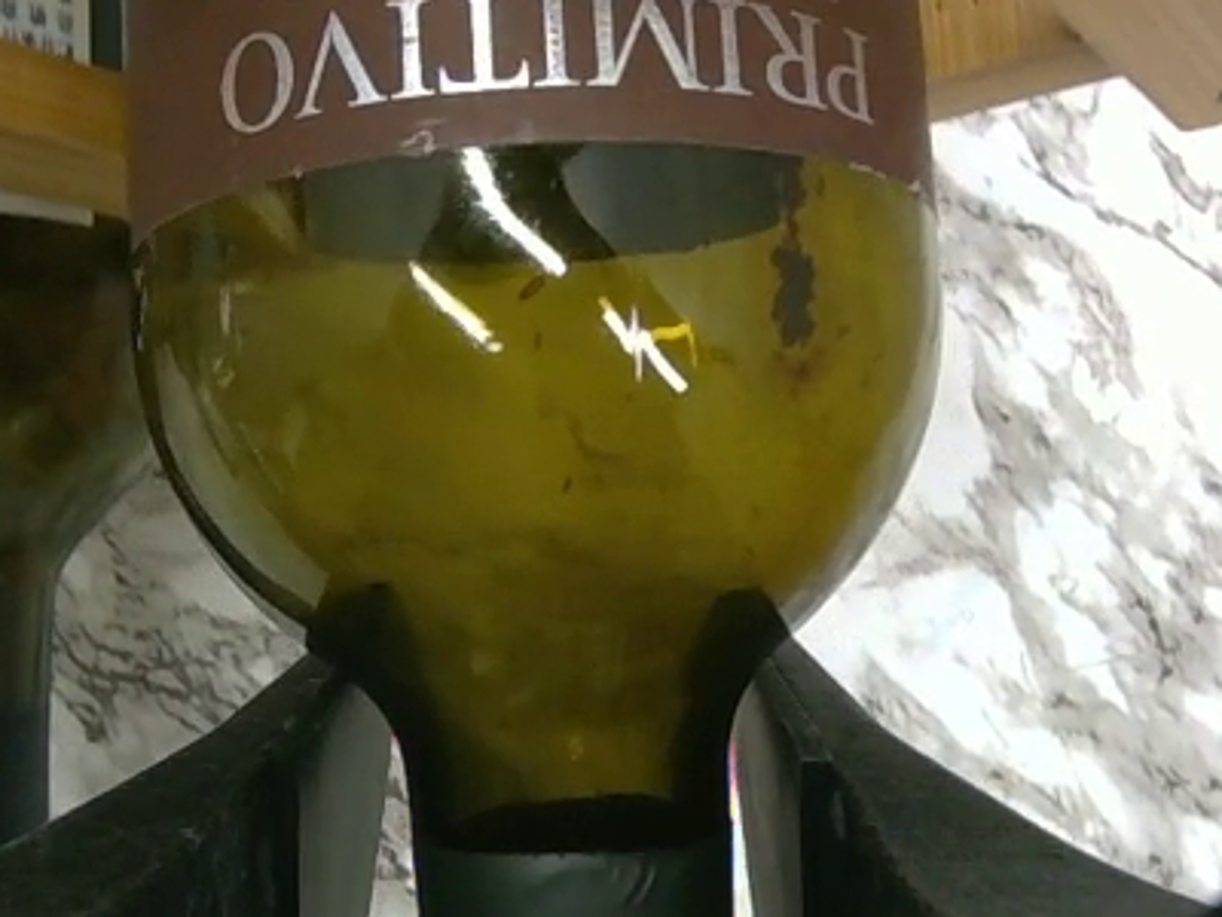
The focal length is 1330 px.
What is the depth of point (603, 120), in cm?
10.3
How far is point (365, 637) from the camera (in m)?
0.12
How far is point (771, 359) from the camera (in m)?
0.11
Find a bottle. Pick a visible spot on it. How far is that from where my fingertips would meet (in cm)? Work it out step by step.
Where the fingertips would meet: at (568, 651), depth ≈ 14.9 cm
Bottle: at (530, 139), depth ≈ 10.2 cm
Forward = object depth - fingertip depth = 10.2 - 14.9 = -4.7 cm
Right of the fingertips ≈ -0.1 cm
Down from the fingertips ≈ -4.5 cm
Total distance = sqrt(forward^2 + right^2 + down^2) = sqrt((-4.7)^2 + (-0.1)^2 + (-4.5)^2) = 6.5 cm
